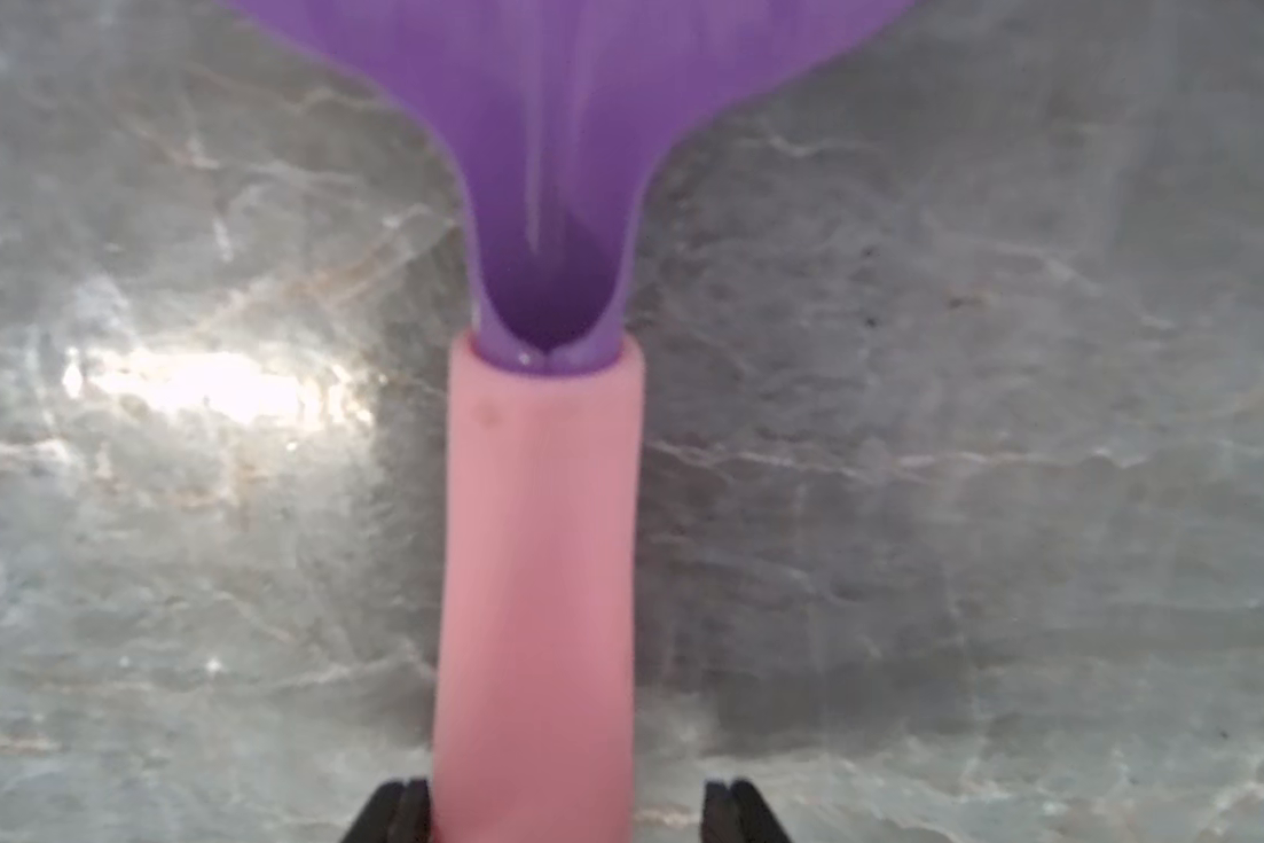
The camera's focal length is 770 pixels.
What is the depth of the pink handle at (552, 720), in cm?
8.2
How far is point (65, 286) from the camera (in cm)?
7.8
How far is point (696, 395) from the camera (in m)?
0.082
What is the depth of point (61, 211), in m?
0.075
